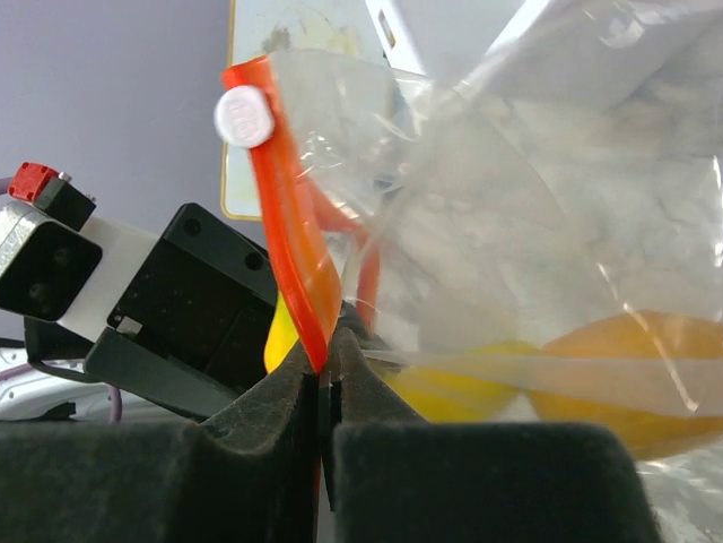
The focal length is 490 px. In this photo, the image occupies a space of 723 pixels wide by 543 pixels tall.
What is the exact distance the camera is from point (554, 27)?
0.772 ft

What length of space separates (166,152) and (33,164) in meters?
0.506

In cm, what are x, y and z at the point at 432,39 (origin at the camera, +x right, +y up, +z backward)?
(4.6, 15.0, -31.8)

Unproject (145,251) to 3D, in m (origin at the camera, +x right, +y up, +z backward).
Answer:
(-0.102, 0.009, -0.228)

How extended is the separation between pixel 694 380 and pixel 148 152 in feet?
2.214

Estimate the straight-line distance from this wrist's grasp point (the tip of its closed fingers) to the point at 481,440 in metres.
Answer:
0.117

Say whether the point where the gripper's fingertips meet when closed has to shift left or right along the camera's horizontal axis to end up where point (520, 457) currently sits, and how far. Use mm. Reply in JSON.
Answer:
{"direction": "right", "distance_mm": 21}

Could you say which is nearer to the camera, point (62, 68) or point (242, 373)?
point (242, 373)

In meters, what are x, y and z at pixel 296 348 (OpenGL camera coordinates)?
(-0.016, -0.019, -0.119)

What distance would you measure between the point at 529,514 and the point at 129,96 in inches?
29.08

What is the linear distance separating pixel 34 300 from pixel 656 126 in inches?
14.42

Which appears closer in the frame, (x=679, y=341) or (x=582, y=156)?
(x=679, y=341)

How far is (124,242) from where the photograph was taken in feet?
0.745

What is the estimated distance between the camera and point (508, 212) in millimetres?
388

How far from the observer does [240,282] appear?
8.78 inches

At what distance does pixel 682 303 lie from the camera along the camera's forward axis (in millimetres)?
302

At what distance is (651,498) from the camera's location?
0.313m

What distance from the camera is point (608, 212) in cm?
34.7

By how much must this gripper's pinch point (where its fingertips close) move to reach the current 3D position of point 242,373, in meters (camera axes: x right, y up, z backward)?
(-0.047, -0.030, -0.084)

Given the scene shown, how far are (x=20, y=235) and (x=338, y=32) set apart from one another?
0.467m

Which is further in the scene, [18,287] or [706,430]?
[706,430]

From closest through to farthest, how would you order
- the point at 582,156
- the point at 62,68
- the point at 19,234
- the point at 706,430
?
the point at 19,234 < the point at 706,430 < the point at 582,156 < the point at 62,68

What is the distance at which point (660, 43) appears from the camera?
302 millimetres

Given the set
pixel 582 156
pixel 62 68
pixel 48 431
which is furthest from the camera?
pixel 62 68

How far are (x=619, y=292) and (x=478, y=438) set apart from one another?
0.346 metres

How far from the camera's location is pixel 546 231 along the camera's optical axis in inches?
14.83

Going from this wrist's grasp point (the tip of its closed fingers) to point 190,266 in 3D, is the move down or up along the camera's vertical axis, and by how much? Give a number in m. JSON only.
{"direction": "up", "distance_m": 0.022}
